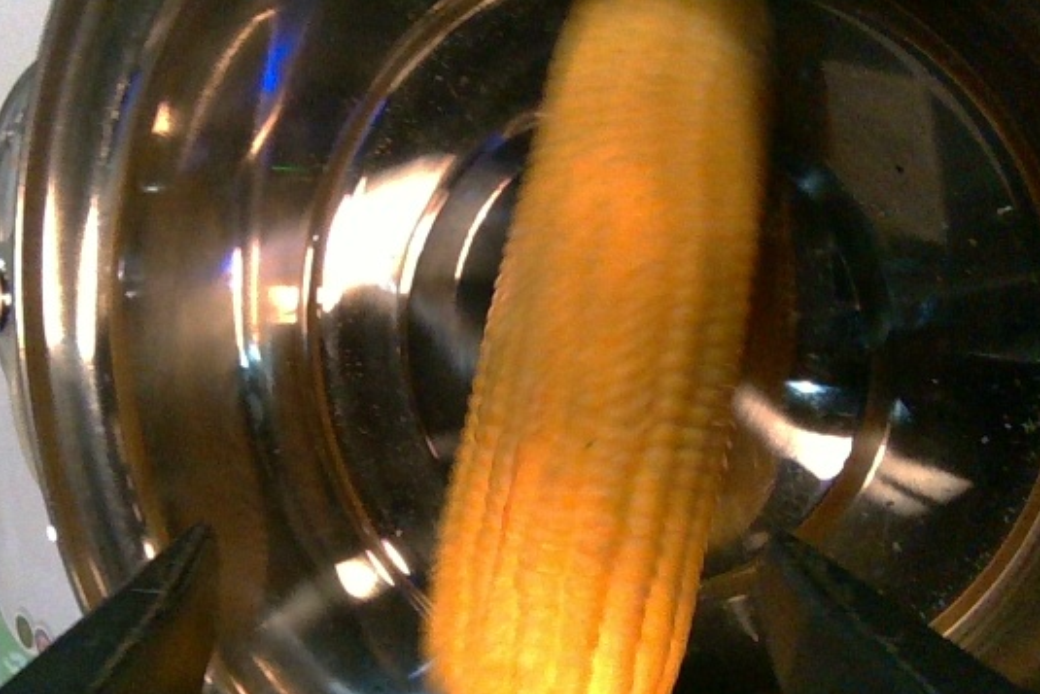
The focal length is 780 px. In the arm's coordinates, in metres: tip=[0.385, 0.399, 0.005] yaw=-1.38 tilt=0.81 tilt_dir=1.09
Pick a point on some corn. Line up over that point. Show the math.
Corn: at (619, 374)
Where the gripper would land: (634, 498)
Gap right in the image ≈ -0.004 m
Gap up in the image ≈ 0.021 m
Image right, in the arm's axes = (cos(yaw), sin(yaw)) = (cos(-1.38), sin(-1.38)) = (0.190, -0.982)
Image up, in the arm's axes = (-sin(yaw), cos(yaw)) = (0.982, 0.190)
Move = gap right * image right + gap up * image up = -0.004 * (0.190, -0.982) + 0.021 * (0.982, 0.190) = (0.020, 0.008) m
New position = tip + move = (0.385, 0.399) + (0.020, 0.008) = (0.405, 0.407) m
Length of the move = sqrt(0.020^2 + 0.008^2) = 0.022 m
Lined up already (within 0.02 m)? 0.022 >= 0.02, so no
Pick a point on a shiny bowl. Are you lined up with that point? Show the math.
Shiny bowl: at (193, 294)
Where the gripper would land: (634, 498)
Gap right in the image ≈ -0.134 m
Gap up in the image ≈ 0.038 m
Image right, in the arm's axes = (cos(yaw), sin(yaw)) = (cos(-1.38), sin(-1.38)) = (0.190, -0.982)
Image up, in the arm's axes = (-sin(yaw), cos(yaw)) = (0.982, 0.190)
Move = gap right * image right + gap up * image up = -0.134 * (0.190, -0.982) + 0.038 * (0.982, 0.190) = (0.012, 0.139) m
New position = tip + move = (0.385, 0.399) + (0.012, 0.139) = (0.397, 0.538) m
Length of the move = sqrt(0.012^2 + 0.139^2) = 0.140 m
Lined up (within 0.02 m)? 0.140 >= 0.02, so no
